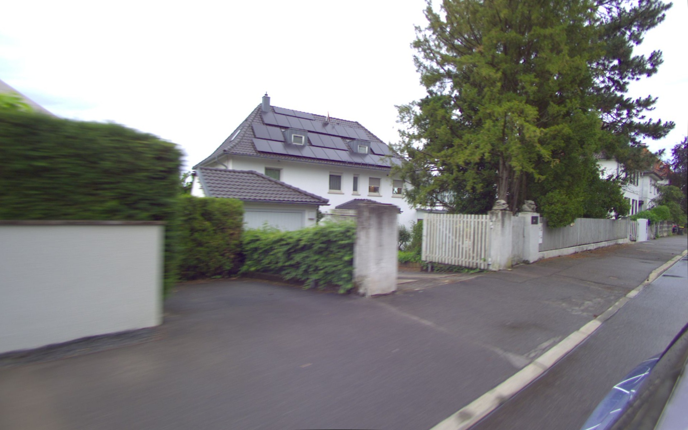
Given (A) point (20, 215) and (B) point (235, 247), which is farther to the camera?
(B) point (235, 247)

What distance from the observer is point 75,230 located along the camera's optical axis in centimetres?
356

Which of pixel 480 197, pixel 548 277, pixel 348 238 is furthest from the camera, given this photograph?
pixel 480 197

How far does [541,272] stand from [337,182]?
18260mm

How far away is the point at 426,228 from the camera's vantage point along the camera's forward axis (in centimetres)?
1007

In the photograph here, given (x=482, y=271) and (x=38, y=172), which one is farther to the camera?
(x=482, y=271)

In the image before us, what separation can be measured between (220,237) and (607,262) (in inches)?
425

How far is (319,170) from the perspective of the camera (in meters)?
24.4

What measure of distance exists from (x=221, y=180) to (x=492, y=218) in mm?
10158

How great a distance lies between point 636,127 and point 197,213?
1816 centimetres

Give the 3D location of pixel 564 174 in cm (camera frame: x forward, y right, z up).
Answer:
(1034, 653, 103)

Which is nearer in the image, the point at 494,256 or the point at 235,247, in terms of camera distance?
the point at 494,256

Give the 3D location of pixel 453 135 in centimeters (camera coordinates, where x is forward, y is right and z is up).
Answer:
(1223, 391, 248)

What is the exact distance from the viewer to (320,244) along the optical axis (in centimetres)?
665

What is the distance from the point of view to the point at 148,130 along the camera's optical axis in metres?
4.34

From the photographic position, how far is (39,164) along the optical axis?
3.61 meters

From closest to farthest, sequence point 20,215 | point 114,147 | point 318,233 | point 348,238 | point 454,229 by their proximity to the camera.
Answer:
1. point 20,215
2. point 114,147
3. point 348,238
4. point 318,233
5. point 454,229

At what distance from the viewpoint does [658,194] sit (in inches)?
1898

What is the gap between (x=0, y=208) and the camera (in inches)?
136

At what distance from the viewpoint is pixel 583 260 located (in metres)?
10.3

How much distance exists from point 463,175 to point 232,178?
29.7ft

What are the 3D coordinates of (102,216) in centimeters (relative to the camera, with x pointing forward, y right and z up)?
(408, -272, -6)

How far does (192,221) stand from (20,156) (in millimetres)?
5782
